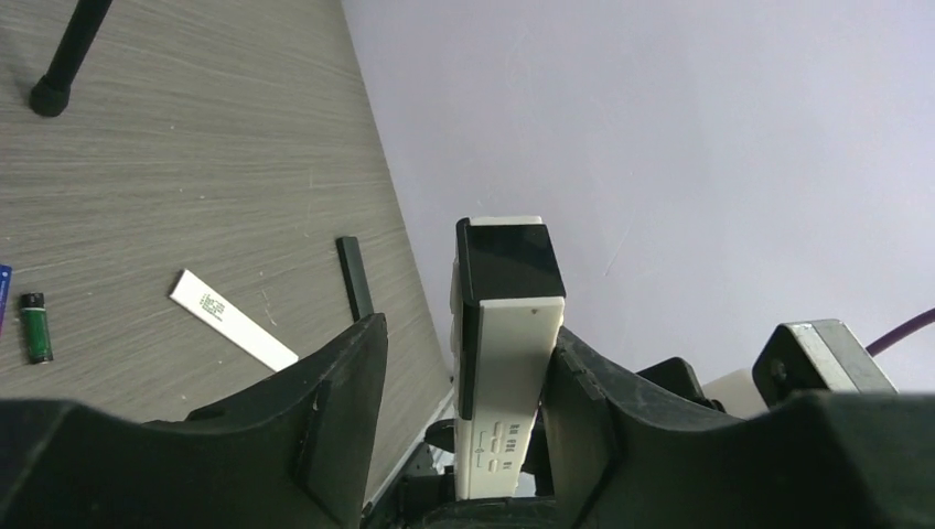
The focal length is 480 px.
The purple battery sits 0.29 metres from the gripper's fingertips.
